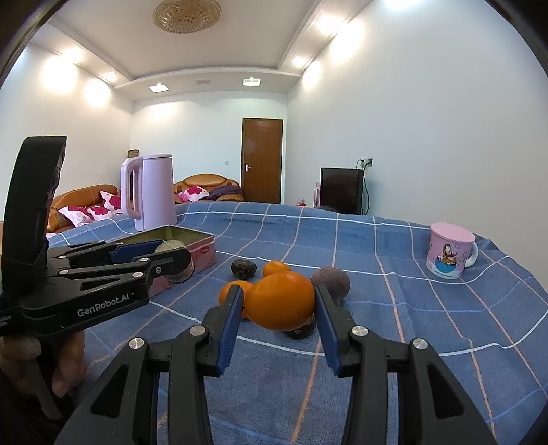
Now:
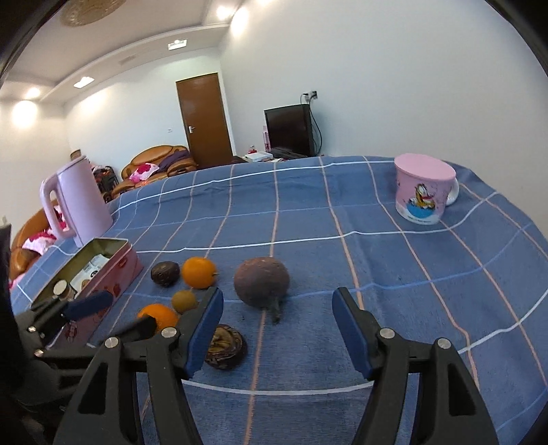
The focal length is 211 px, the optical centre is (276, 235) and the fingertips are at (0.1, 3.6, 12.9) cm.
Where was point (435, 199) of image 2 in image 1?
[457, 257]
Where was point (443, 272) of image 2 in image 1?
[456, 307]
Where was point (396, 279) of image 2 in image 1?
[421, 305]
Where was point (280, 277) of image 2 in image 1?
[346, 282]
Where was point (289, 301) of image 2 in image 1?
[345, 303]
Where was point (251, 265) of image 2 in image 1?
[328, 269]
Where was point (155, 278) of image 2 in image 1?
[235, 269]
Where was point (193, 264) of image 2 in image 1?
[274, 264]
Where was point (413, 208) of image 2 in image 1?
[439, 264]
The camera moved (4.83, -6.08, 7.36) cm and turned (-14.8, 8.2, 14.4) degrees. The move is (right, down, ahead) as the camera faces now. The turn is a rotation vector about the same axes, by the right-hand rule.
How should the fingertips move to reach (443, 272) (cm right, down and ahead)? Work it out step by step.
In image 1: (456, 307)
Lens distortion: significant, but it mostly cancels in the depth
Corrected for the turn = (456, 307) rotated by (14.8, -8.2, -14.4) degrees = (410, 209)
Parallax in y = 209 − 272 = -63 px
Pixels from centre = 209 − 235 = -26 px
Depth = (focal length × move down − pixels from centre × move ahead) / parallax = (211 × (-6.08) − (-26) × 7.36) / (-63) = (-1282.88 − (-191.36)) / (-63) = -1091.52 / (-63) = 17.3 cm
Right of the camera ≈ 18.1 cm
Down from the camera ≈ 4.0 cm
Offset = (right, down, depth) − fingertips = (18.1, 4.0, 17.3) − (0.1, 3.6, 12.9) = (18.0, 0.4, 4.4) cm
Between the fingers? no
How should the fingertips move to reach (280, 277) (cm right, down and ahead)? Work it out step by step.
In image 1: (346, 282)
Lens distortion: small
Corrected for the turn = (346, 282) rotated by (14.8, -8.2, -14.4) degrees = (315, 212)
Parallax in y = 212 − 277 = -65 px
Pixels from centre = 212 − 235 = -23 px
Depth = (focal length × move down − pixels from centre × move ahead) / parallax = (211 × (-6.08) − (-23) × 7.36) / (-65) = (-1282.88 − (-169.28)) / (-65) = -1113.6 / (-65) = 17.1 cm
Right of the camera = (x − centre x) × depth / focal length = (280 − 276) × 17.1 / 211 = 0.3 cm
Down from the camera = (y − centre y) × depth / focal length = (277 − 235) × 17.1 / 211 = 3.4 cm
Offset = (right, down, depth) − fingertips = (0.3, 3.4, 17.1) − (0.1, 3.6, 12.9) = (0.2, -0.2, 4.2) cm
Between the fingers? no
